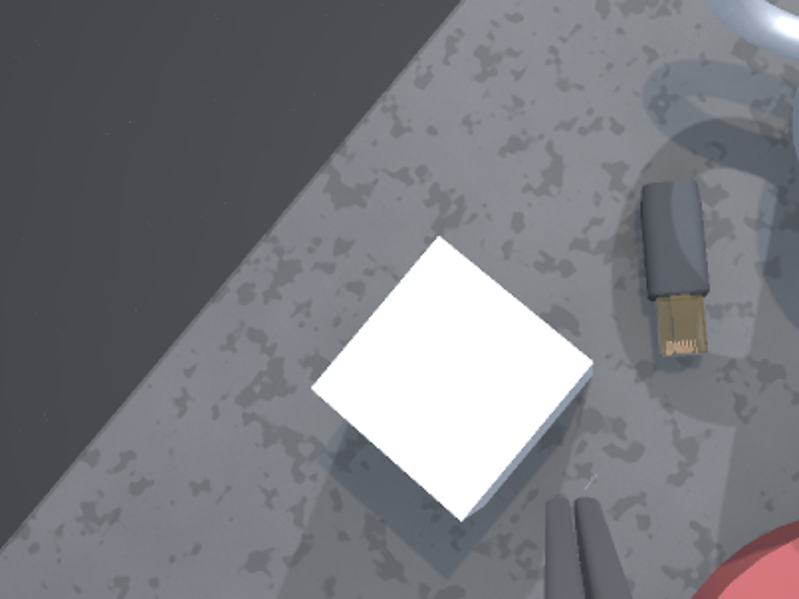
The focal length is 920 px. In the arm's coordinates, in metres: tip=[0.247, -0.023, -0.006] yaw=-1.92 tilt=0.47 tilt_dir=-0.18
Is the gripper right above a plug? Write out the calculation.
Plug: at (677, 264)
Where the gripper would land: (577, 482)
Offset right in the picture ≈ 0.028 m
Offset up in the picture ≈ 0.055 m
Picture right, in the arm's axes = (cos(yaw), sin(yaw)) = (cos(-1.92), sin(-1.92)) = (-0.342, -0.940)
Picture up, in the arm's axes = (-sin(yaw), cos(yaw)) = (0.940, -0.342)
Move = offset right × picture right + offset up × picture up = 0.028 × (-0.342, -0.940) + 0.055 × (0.940, -0.342) = (0.042, -0.045) m
New position = tip + move = (0.247, -0.023) + (0.042, -0.045) = (0.289, -0.068) m
Length of the move = √(0.042² + (-0.045)²) = 0.062 m
Lined up (within 0.02 m)? 0.062 ≥ 0.02, so no
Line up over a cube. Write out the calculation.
Cube: at (455, 379)
Where the gripper would land: (577, 482)
Offset right in the picture ≈ -0.025 m
Offset up in the picture ≈ 0.025 m
Picture right, in the arm's axes = (cos(yaw), sin(yaw)) = (cos(-1.92), sin(-1.92)) = (-0.342, -0.940)
Picture up, in the arm's axes = (-sin(yaw), cos(yaw)) = (0.940, -0.342)
Move = offset right × picture right + offset up × picture up = -0.025 × (-0.342, -0.940) + 0.025 × (0.940, -0.342) = (0.032, 0.015) m
New position = tip + move = (0.247, -0.023) + (0.032, 0.015) = (0.279, -0.008) m
Length of the move = √(0.032² + 0.015²) = 0.035 m
Lined up before the move (within 0.02 m)? 0.035 ≥ 0.02, so no
